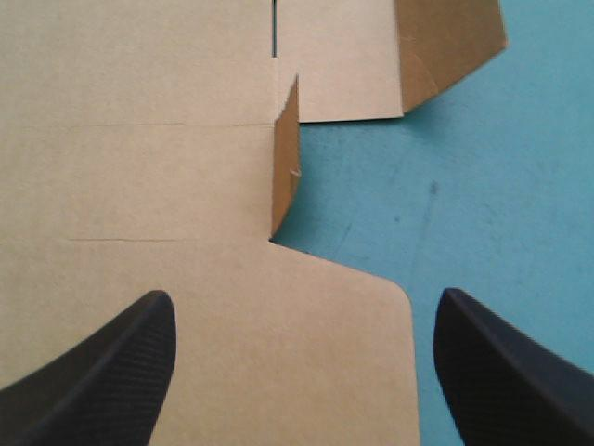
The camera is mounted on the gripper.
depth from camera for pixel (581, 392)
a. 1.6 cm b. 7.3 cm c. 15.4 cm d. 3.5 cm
b
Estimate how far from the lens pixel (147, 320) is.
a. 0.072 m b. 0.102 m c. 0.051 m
b
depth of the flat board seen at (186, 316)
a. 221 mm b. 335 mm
b
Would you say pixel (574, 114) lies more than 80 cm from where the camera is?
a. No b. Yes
a
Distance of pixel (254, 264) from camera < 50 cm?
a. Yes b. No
a
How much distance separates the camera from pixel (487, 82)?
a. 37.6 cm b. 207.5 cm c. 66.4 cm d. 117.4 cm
a
